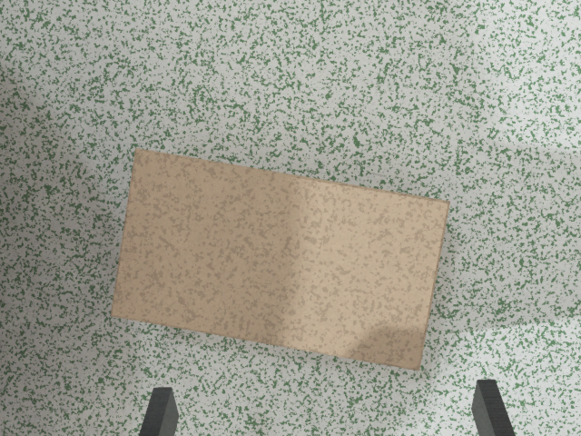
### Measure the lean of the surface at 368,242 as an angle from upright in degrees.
around 90°

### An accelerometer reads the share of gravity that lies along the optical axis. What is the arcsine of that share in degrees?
around 84°

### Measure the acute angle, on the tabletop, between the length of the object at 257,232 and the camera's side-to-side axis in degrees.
around 9°

